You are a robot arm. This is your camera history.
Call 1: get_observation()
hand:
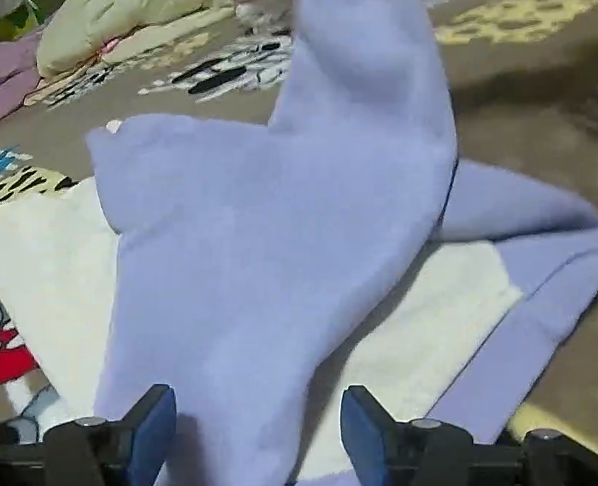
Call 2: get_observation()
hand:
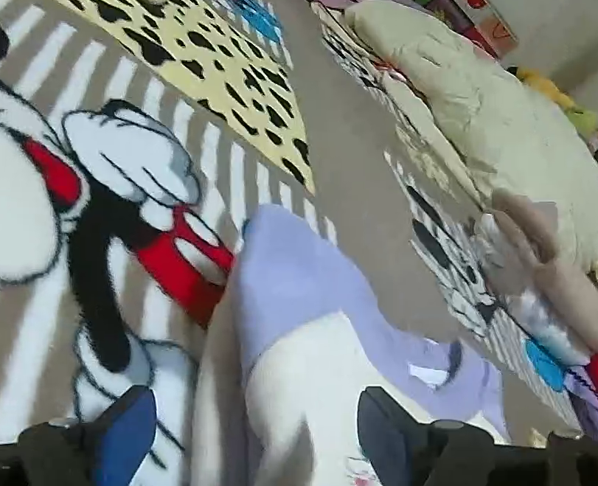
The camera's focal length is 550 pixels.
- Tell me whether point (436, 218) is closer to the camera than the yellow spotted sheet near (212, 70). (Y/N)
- N
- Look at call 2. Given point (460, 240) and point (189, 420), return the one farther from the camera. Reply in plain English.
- Between point (460, 240) and point (189, 420), the object deeper in the scene is point (460, 240).
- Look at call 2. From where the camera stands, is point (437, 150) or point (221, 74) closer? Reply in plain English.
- Looking at point (437, 150) and point (221, 74), the camera sits closer to point (221, 74).
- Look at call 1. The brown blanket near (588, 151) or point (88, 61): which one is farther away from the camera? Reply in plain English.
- Of the pair the brown blanket near (588, 151) and point (88, 61), the one farther out is point (88, 61).
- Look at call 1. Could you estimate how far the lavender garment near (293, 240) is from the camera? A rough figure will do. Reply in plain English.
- The distance from the camera to the lavender garment near (293, 240) is 220 millimetres.
